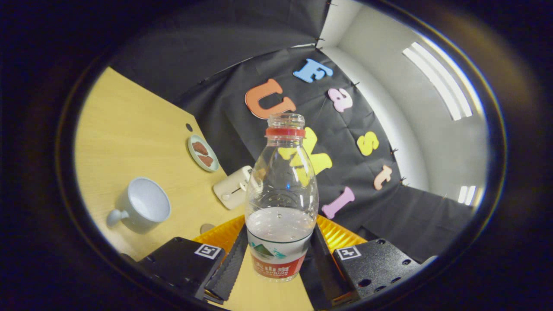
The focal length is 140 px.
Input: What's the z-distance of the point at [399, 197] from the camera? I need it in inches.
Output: 39.9in.
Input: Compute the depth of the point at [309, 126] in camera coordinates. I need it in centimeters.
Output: 94.6cm.
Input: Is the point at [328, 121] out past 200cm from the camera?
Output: No.
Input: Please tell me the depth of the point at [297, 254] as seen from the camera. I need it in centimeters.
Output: 9.7cm.
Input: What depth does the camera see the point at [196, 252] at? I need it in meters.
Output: 0.056m.
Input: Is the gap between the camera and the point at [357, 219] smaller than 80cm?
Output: No.
